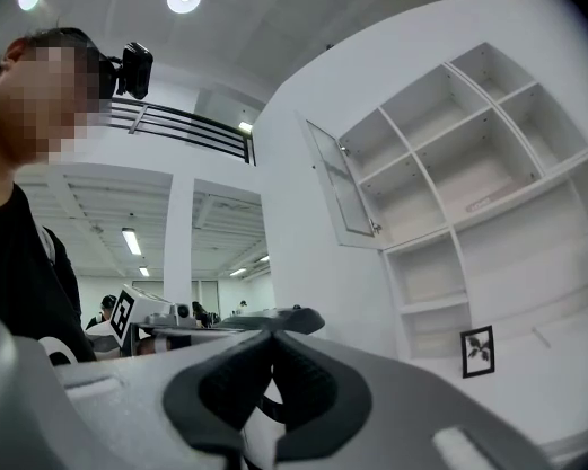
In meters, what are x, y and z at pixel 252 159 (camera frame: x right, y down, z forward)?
(-0.612, -1.159, 2.426)

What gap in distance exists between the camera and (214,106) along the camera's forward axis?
295.3 cm

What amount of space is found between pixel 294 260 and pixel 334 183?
941 millimetres

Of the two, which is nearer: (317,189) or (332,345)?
(332,345)

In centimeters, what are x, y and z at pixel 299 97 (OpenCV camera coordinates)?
(10.0, -152.6, 162.5)

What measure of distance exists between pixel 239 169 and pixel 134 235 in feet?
6.481

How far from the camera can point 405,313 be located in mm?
603

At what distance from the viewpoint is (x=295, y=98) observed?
1688mm

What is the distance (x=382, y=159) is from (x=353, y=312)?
0.925m

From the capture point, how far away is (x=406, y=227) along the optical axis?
2.638 feet

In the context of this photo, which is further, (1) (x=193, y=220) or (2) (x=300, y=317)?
(1) (x=193, y=220)

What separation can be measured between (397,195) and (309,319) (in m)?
0.805

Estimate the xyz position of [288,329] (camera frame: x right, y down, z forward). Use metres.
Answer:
(-0.019, 0.441, 0.722)

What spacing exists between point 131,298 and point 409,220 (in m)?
1.029

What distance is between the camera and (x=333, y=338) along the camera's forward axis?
103.0 centimetres

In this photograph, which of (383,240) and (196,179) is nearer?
(383,240)

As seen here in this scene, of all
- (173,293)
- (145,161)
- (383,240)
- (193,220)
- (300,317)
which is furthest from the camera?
(193,220)

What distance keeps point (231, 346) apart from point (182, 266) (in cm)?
136.7

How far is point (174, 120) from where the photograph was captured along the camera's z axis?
1.757 meters

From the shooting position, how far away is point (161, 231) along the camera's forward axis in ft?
8.442

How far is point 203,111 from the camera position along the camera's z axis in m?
2.950

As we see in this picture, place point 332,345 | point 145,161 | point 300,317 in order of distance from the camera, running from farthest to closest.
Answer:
point 145,161 > point 300,317 > point 332,345

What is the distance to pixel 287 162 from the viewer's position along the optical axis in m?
1.667
